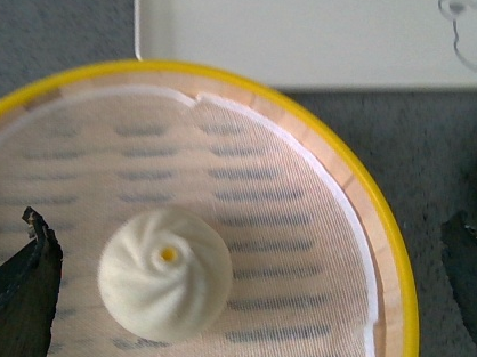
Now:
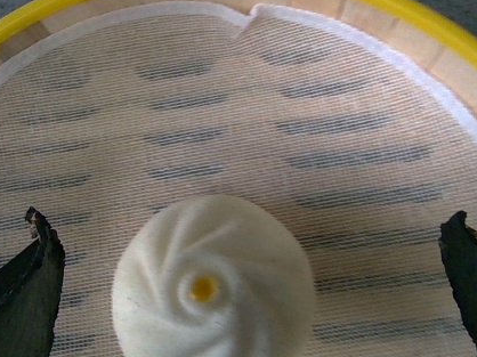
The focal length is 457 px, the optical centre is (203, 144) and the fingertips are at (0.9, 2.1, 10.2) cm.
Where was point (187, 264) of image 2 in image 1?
[158, 240]
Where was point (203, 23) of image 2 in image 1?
[164, 101]
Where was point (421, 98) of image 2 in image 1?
[297, 160]
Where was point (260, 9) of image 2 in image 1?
[203, 97]
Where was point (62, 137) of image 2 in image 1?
[57, 169]
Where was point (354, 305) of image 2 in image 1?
[255, 286]
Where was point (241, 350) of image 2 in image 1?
[189, 293]
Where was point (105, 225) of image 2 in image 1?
[88, 231]
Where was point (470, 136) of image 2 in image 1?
[324, 183]
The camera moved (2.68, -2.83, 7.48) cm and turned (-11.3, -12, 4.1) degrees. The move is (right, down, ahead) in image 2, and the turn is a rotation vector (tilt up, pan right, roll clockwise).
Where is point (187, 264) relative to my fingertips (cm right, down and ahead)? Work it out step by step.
Match in image 1: (158, 240)
Lens distortion: small
Without the rotation = (158, 240) rotated by (11.3, 12, -4.1) degrees = (258, 148)
Disparity in y = 148 − 264 = -116 px
Pixels from centre = 148 − 144 = 4 px
Depth = (focal length × move down − pixels from centre × move ahead) ÷ disparity = (457 × (-2.83) − 4 × 7.48) ÷ (-116) = (-1293.31 − 29.92) ÷ (-116) = -1323.23 ÷ (-116) = 11.4 cm
Right of the camera = (x − centre x) × depth ÷ focal length = (187 − 203) × 11.4 ÷ 457 = -0.4 cm
Down from the camera = (y − centre y) × depth ÷ focal length = (264 − 144) × 11.4 ÷ 457 = 3.0 cm
Offset = (right, down, depth) − fingertips = (-0.4, 3.0, 11.4) − (0.9, 2.1, 10.2) = (-1.3, 0.9, 1.2) cm
Between the fingers? maybe
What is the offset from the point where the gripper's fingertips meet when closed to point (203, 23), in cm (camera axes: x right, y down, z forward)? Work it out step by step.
Match in image 1: (164, 101)
Lens distortion: small
Without the rotation = (164, 101) rotated by (11.3, 12, -4.1) degrees = (254, 6)
Disparity in x = 254 − 203 = 51 px
Pixels from centre = 254 − 203 = 51 px
Depth = (focal length × move right − pixels from centre × move ahead) ÷ disparity = (457 × 2.68 − 51 × 7.48) ÷ 51 = (1224.76 − 381.48) ÷ 51 = 843.28 ÷ 51 = 16.5 cm
Right of the camera = (x − centre x) × depth ÷ focal length = (203 − 203) × 16.5 ÷ 457 = 0.0 cm
Down from the camera = (y − centre y) × depth ÷ focal length = (23 − 144) × 16.5 ÷ 457 = -4.4 cm
Offset = (right, down, depth) − fingertips = (0.0, -4.4, 16.5) − (0.9, 2.1, 10.2) = (-0.9, -6.5, 6.3) cm
Between the fingers? no
